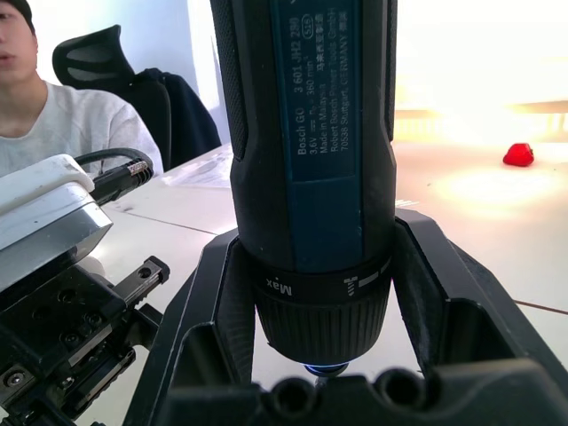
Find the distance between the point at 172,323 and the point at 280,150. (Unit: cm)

3.8 centimetres.

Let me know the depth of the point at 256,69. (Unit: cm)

6.1 centimetres.

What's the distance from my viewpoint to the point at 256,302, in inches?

3.6 inches.

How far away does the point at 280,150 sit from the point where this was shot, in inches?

2.6 inches.

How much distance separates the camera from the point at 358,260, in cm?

7.5 centimetres.

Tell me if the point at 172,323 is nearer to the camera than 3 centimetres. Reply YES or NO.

NO.

